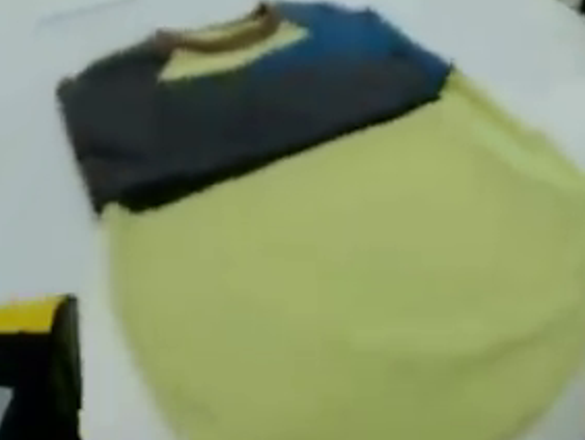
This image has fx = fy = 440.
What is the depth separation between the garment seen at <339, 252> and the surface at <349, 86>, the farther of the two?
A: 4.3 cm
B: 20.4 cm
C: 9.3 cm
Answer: C: 9.3 cm
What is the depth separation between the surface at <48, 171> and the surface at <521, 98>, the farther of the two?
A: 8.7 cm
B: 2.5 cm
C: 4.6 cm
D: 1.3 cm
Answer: A: 8.7 cm
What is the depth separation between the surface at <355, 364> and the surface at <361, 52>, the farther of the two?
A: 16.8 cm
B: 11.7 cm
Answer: A: 16.8 cm
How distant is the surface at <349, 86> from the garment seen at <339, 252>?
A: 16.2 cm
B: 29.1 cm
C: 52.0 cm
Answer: A: 16.2 cm
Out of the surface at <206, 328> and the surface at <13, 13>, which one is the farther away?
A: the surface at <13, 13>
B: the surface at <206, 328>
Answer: A: the surface at <13, 13>
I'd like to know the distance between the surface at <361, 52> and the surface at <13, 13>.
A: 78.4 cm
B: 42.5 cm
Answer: B: 42.5 cm
